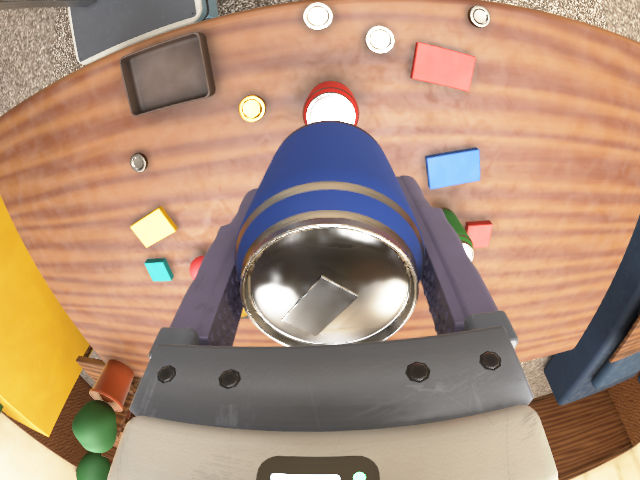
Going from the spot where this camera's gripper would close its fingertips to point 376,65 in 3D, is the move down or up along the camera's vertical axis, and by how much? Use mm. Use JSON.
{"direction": "up", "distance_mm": 221}

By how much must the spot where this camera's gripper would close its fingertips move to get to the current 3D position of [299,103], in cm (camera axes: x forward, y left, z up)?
(26.3, 3.5, 17.4)

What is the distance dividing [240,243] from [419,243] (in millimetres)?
56

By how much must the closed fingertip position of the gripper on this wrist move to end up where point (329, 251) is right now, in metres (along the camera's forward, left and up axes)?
(-0.079, 0.003, -0.027)

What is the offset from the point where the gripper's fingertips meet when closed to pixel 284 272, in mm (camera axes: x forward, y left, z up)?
(-74, 16, -33)

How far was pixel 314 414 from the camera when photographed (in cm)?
5.0

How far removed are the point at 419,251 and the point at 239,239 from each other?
57mm

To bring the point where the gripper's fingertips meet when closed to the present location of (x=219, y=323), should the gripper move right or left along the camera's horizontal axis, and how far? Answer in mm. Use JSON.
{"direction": "left", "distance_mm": 36}

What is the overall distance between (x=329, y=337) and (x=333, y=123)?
100mm

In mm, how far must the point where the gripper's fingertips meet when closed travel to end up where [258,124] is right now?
334

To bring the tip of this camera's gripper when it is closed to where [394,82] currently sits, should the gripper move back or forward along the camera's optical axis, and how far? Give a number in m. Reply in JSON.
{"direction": "forward", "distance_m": 0.240}

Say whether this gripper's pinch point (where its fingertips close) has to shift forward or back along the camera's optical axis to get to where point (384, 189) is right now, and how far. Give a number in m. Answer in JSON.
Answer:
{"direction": "back", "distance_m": 0.073}

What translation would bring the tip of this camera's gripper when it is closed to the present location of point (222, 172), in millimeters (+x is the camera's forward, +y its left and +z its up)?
(326, 164, 86)

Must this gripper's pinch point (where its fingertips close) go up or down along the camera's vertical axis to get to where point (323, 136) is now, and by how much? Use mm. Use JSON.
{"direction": "up", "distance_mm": 20}

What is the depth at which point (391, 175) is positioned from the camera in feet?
0.382

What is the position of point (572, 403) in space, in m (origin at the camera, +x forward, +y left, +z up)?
(2.294, -2.667, -1.727)

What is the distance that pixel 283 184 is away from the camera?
0.309 feet

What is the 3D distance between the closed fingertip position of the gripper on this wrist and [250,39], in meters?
0.348

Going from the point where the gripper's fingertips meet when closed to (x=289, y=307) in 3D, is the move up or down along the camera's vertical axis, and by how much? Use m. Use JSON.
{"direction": "down", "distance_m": 0.045}

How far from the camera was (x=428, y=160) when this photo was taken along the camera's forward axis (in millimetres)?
457
